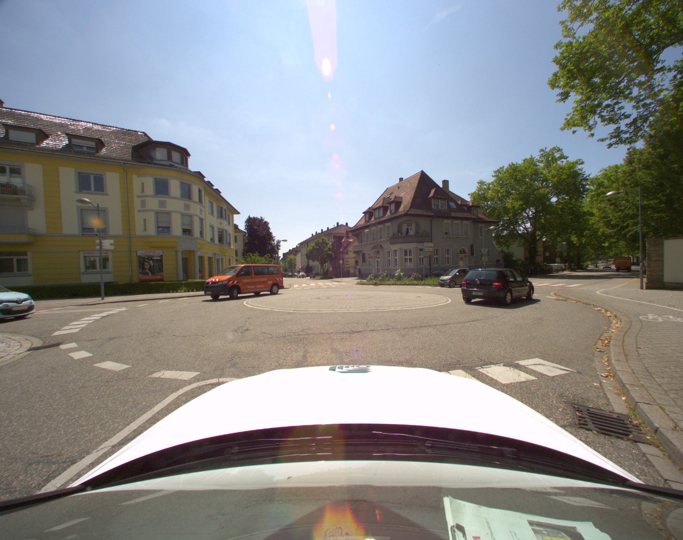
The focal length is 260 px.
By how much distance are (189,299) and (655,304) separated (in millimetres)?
20961

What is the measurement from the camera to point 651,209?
14748 millimetres

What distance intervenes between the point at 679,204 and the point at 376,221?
27.2 meters

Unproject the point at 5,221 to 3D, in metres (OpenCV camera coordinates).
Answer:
(-25.52, -3.45, 19.15)

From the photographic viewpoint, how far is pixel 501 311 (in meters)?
8.47

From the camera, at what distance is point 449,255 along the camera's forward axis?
34.9m

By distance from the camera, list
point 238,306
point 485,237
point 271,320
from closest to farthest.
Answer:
point 271,320
point 238,306
point 485,237

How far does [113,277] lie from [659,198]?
3822 cm

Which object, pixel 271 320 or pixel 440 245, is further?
pixel 440 245

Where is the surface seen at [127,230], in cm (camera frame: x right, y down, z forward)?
(-1910, -325, 2236)

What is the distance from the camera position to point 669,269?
13.7 meters

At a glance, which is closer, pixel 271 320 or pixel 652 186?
pixel 271 320

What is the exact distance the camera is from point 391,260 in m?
33.7

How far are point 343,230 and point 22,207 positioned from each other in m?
61.1

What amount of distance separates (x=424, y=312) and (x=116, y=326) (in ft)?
30.8

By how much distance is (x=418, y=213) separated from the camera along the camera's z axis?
31.4 meters

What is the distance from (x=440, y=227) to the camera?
3376cm

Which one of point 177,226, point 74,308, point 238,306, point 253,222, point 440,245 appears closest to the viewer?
point 238,306

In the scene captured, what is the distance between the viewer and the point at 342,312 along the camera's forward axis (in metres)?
8.24

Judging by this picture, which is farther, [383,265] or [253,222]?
[253,222]

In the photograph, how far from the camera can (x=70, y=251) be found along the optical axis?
20652 mm

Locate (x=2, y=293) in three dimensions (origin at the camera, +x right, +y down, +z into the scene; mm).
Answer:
(-12148, 870, 9023)

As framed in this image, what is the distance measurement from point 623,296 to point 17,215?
38.3 metres
